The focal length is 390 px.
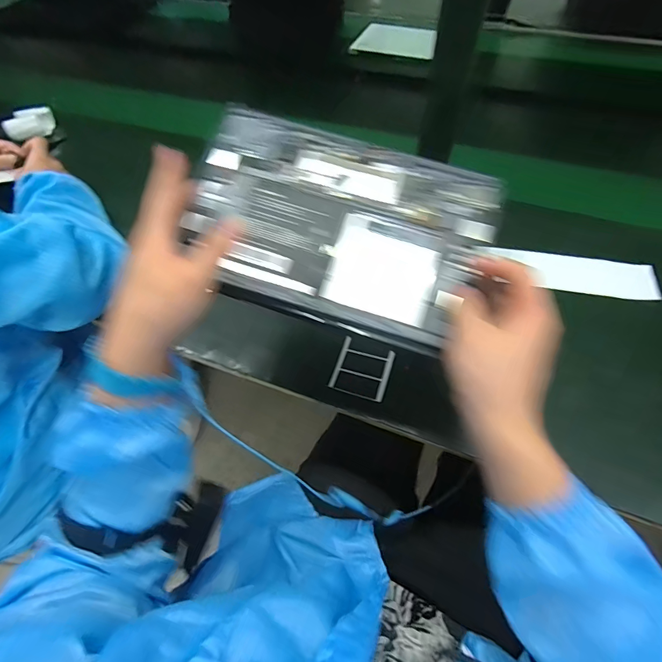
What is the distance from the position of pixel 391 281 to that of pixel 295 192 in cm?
11.7

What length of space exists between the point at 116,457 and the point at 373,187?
301 millimetres

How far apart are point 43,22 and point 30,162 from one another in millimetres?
1065

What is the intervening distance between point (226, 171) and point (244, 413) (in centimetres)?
87.2

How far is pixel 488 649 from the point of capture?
32.6cm

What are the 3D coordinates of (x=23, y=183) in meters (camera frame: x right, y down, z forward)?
(-0.433, -0.207, 0.543)

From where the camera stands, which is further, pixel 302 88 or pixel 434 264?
pixel 302 88

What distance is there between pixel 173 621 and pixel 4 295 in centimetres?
37.9

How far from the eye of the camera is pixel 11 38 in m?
1.202

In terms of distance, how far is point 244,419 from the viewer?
1116mm

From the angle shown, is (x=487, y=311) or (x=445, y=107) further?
(x=445, y=107)

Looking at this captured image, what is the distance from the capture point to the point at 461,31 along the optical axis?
408 millimetres

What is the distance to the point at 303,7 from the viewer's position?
1099 millimetres

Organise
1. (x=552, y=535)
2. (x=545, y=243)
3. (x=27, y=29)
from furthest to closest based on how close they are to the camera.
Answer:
(x=27, y=29), (x=545, y=243), (x=552, y=535)

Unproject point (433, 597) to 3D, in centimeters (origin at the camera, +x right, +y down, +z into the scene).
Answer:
(14.1, 36.6, 53.1)

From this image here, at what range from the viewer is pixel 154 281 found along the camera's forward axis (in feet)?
0.887

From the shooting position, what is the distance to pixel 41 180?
0.539 m

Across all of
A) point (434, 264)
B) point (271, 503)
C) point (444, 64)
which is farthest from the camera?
point (271, 503)

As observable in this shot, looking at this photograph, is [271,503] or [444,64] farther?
[271,503]

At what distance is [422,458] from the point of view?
0.635m

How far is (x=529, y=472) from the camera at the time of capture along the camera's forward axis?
25.9 cm

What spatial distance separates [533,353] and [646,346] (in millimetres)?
266

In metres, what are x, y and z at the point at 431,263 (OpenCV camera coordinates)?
(0.087, -0.058, 0.332)
